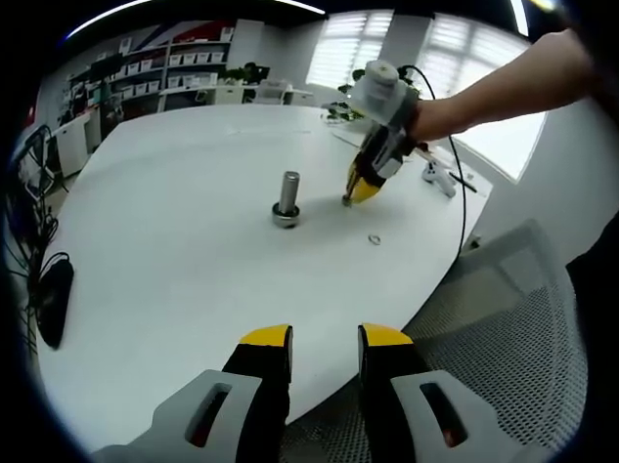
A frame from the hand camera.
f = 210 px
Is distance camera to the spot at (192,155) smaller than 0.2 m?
no

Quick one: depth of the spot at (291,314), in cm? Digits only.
17.7

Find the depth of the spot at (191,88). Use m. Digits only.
1.971

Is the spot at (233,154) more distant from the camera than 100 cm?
no

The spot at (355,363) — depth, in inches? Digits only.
5.9

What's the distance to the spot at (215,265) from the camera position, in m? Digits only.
0.198

